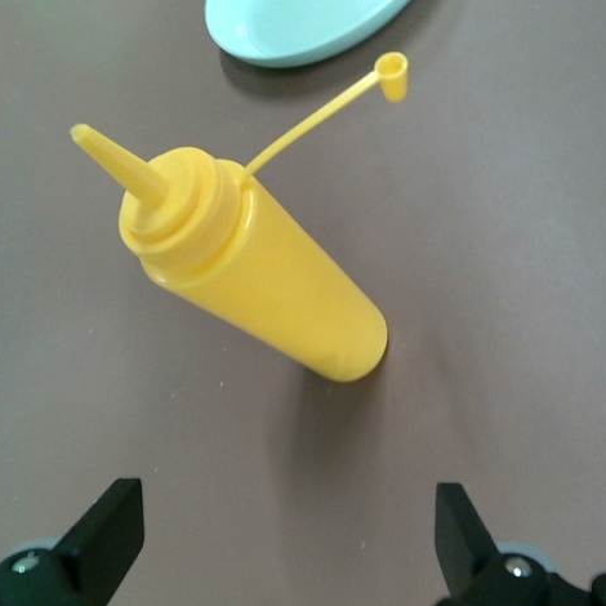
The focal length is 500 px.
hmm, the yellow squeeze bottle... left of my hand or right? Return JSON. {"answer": "left"}
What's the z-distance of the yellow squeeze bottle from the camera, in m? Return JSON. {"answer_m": 0.145}
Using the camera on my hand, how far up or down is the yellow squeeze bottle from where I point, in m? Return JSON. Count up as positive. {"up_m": 0.082}
